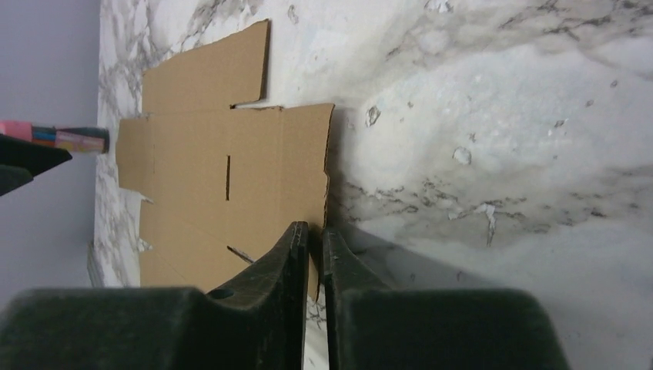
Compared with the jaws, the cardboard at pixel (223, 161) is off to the left.
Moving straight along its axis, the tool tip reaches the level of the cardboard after 3.1 inches.
